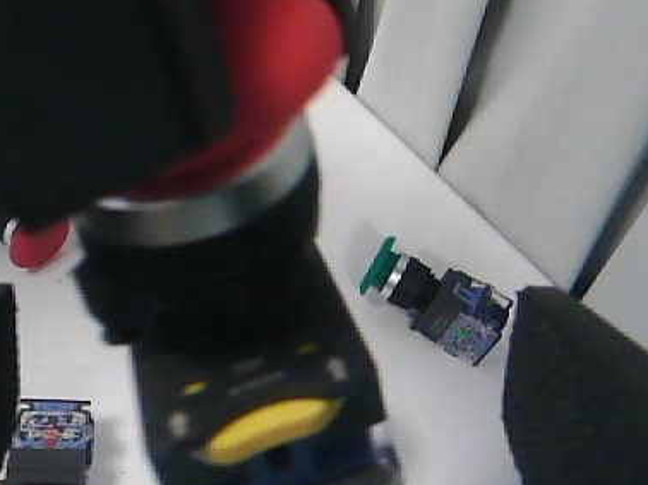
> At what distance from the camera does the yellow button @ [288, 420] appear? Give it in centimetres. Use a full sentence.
The yellow button @ [288, 420] has a depth from the camera of 12.4 centimetres.
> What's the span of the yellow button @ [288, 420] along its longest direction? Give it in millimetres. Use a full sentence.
The span of the yellow button @ [288, 420] along its longest direction is 22 millimetres.
